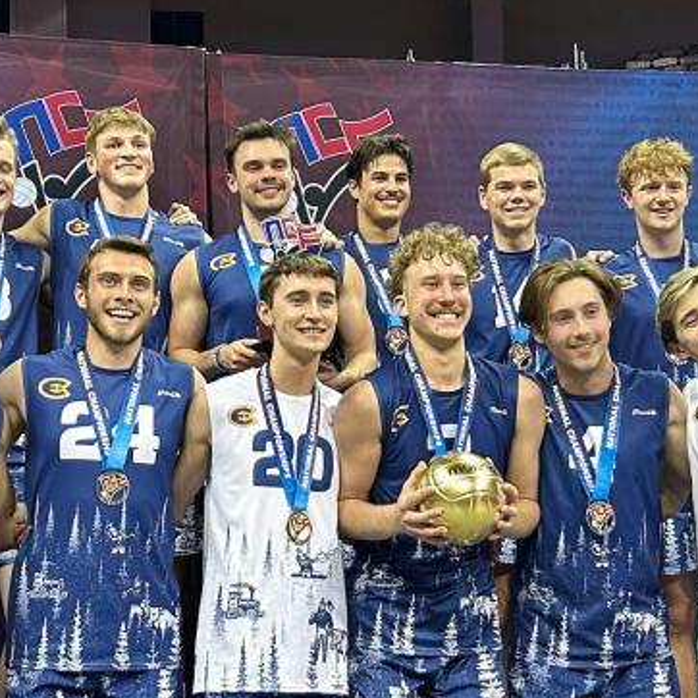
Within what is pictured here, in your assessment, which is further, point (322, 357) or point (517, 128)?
point (517, 128)

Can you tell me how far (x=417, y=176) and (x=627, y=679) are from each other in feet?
8.48

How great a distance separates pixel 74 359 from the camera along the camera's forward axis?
14.9ft

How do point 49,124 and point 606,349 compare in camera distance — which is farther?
point 49,124

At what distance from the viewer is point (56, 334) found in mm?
5493

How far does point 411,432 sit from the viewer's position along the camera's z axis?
471 cm

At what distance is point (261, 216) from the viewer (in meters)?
5.51

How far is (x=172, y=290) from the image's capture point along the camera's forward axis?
5.43 m

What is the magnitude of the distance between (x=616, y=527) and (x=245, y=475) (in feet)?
4.01

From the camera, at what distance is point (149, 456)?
4.45 meters

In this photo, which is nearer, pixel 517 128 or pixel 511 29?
pixel 517 128

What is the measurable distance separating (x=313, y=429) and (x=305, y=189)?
6.46 feet

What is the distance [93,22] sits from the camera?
16.9m

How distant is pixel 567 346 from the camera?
188 inches

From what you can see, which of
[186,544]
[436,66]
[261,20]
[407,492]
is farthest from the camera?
[261,20]

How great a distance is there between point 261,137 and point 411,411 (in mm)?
1404

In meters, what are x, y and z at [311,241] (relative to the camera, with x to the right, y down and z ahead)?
(-0.14, -0.40, 5.46)

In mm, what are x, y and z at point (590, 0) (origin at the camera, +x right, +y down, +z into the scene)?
(2933, -4227, 18242)

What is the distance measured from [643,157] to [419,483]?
2.04 meters

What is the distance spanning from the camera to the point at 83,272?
15.0 ft

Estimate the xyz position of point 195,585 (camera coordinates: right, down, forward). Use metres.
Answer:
(-0.59, 0.90, 5.51)

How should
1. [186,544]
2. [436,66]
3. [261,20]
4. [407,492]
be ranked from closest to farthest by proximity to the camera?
[407,492] → [186,544] → [436,66] → [261,20]

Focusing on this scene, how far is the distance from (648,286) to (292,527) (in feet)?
6.44
